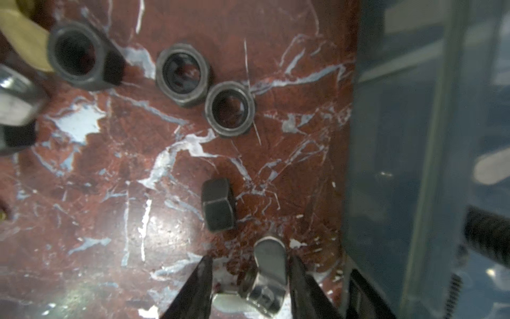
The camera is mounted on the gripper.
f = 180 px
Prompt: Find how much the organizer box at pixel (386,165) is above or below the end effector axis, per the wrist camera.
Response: up: 57 mm

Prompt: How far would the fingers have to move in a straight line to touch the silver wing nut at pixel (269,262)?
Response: 12 mm

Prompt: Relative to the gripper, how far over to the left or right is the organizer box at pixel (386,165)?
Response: right: 49 mm

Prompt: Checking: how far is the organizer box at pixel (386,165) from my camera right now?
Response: 65 mm

